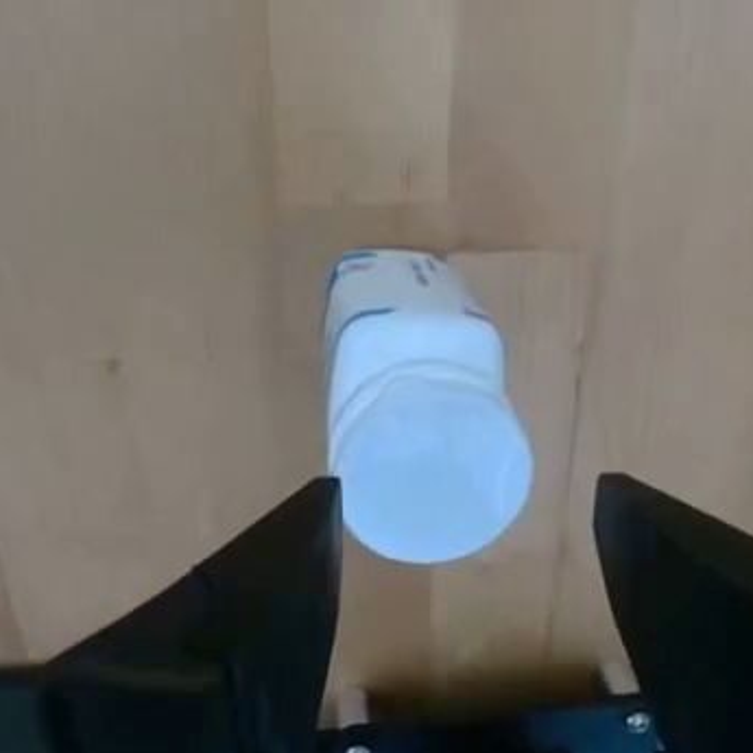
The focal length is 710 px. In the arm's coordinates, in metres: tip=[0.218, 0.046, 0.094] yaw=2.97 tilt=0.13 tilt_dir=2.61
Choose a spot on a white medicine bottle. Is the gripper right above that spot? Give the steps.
White medicine bottle: at (424, 415)
Where the gripper would land: (455, 441)
Gap right in the picture: about -0.006 m
Gap up in the picture: about 0.004 m
Picture right, in the arm's axes = (cos(yaw), sin(yaw)) = (cos(2.97), sin(2.97)) = (-0.985, 0.171)
Picture up, in the arm's axes = (-sin(yaw), cos(yaw)) = (-0.171, -0.985)
Move = gap right * picture right + gap up * picture up = -0.006 * (-0.985, 0.171) + 0.004 * (-0.171, -0.985) = (0.005, -0.005) m
Target = tip + move = (0.218, 0.046) + (0.005, -0.005) = (0.223, 0.041) m
Length of the move = sqrt(0.005^2 + (-0.005)^2) = 0.007 m
Lined up (within 0.02 m)? 0.007 < 0.02, so yes
